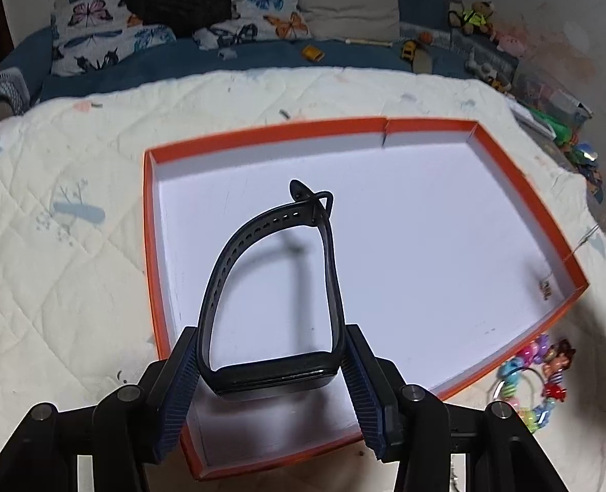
Identify the one closer to the camera: the sofa seen at (220,57) or the tray seen at (160,253). The tray.
Work out which of the quilt seen at (32,264) and pixel (261,63) is closer to the camera. The quilt seen at (32,264).
what is distance of pixel (44,50) to the camera
[cm] 76.0cm.
distance from camera to pixel (430,1) (cm)? 136.8cm.
Pixel (308,339) is how far from the camera (cm)? 15.9cm.
